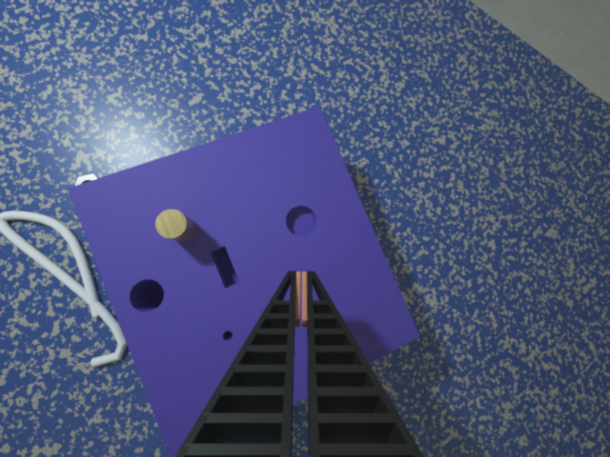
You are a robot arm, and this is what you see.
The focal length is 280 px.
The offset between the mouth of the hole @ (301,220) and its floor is 0.7 centimetres.
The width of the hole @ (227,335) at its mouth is 0.6 centimetres.
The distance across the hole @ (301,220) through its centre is 2.2 centimetres.
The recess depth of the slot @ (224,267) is 1.5 centimetres.
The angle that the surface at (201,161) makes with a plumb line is 90°.
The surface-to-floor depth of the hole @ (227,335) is 1.0 centimetres.
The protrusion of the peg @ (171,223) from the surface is 2.3 centimetres.
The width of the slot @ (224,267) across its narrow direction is 1.0 centimetres.
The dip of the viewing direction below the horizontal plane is 79°.
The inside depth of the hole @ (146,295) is 3.2 centimetres.
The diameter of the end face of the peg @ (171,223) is 1.7 centimetres.
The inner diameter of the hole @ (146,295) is 2.0 centimetres.
